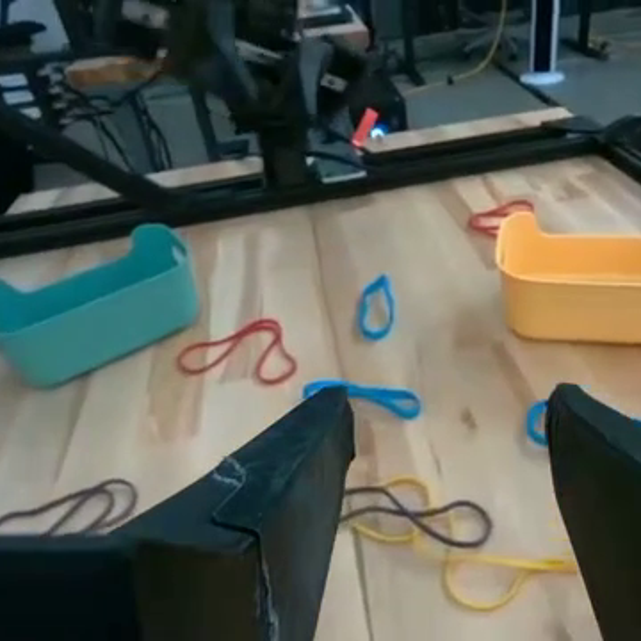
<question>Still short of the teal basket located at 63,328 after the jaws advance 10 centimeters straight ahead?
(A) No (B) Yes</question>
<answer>B</answer>
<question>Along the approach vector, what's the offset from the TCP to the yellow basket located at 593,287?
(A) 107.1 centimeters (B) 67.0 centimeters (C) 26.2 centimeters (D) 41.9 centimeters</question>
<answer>C</answer>
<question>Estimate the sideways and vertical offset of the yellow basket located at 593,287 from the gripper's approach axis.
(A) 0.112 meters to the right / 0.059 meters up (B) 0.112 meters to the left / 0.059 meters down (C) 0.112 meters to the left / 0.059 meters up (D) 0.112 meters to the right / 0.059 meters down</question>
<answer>D</answer>
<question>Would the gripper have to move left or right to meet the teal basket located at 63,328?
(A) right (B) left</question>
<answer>B</answer>
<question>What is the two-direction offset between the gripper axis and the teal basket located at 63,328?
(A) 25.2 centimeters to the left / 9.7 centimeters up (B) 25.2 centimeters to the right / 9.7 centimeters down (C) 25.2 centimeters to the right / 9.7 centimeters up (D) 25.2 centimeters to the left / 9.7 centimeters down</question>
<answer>D</answer>
